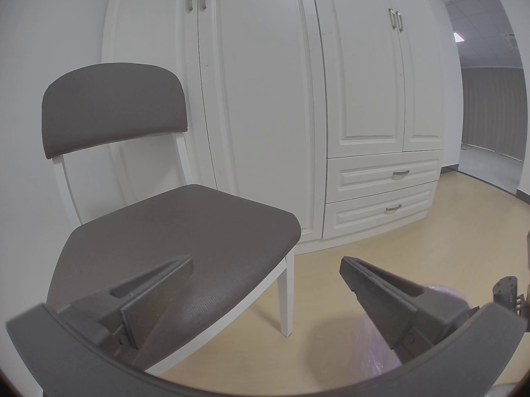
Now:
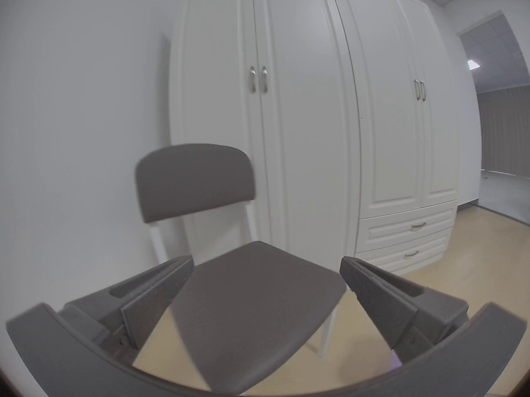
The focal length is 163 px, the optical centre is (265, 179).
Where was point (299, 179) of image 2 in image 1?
[245, 103]
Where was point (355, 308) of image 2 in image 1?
[330, 272]
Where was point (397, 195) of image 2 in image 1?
[373, 132]
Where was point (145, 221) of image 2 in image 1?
[47, 154]
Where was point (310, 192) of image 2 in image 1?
[260, 120]
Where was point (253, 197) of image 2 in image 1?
[185, 128]
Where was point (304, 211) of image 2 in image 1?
[255, 146]
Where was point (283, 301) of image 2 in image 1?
[184, 250]
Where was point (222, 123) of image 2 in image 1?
[154, 47]
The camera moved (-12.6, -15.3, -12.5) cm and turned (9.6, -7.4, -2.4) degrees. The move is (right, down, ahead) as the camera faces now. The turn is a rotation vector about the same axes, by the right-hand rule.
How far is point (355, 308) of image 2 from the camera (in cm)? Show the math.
In image 1: (330, 272)
Lens distortion: too large to triangulate
Depth by eye ≈ 60.6 cm
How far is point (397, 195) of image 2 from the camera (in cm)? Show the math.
In image 1: (373, 132)
Lens distortion: too large to triangulate
Depth by eye ≈ 64.0 cm
